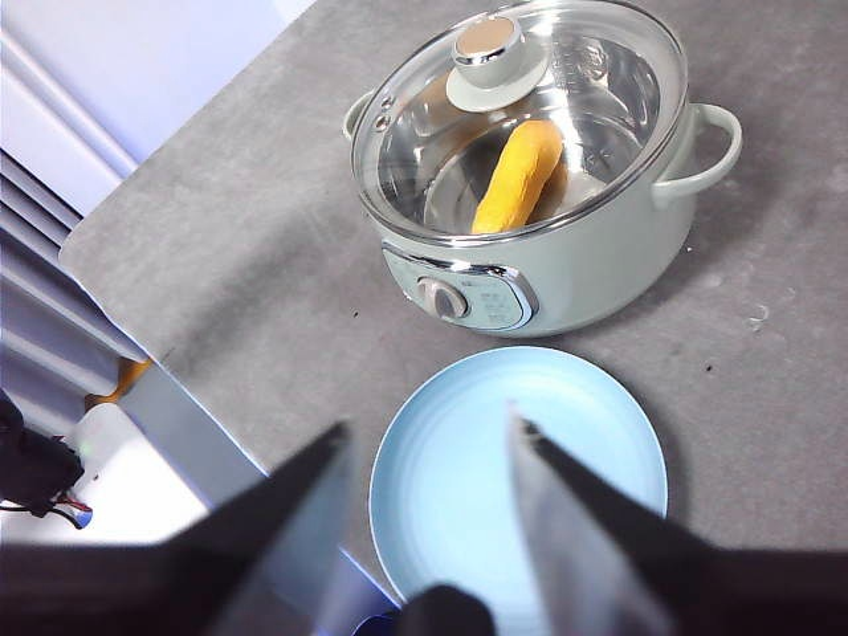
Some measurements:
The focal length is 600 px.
(1) In inches, how far is the sage-green steamer from the fingertips along x, y and z, given camera axes x right, y down, z forward? Positive values mean it lies in that axis's positive direction from the fingertips.
Solution: 3.8, -2.3, 9.9
(2) Find x, y, z, in inches, such that the yellow-orange corn is at the fingertip point plus (x, y, z) along the camera axes x right, y down, z forward.
Solution: 2.6, -5.2, 12.7
